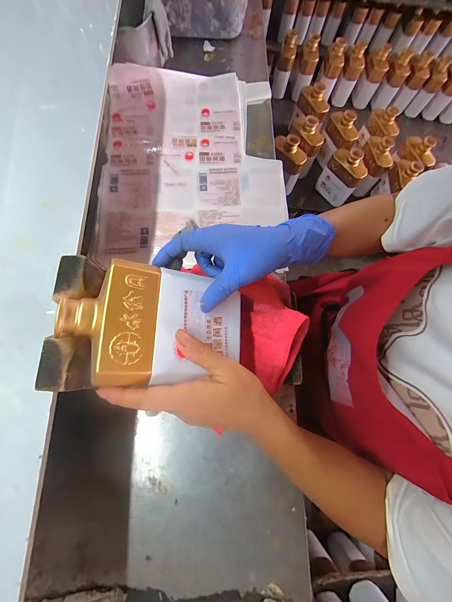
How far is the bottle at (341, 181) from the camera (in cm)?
76.8
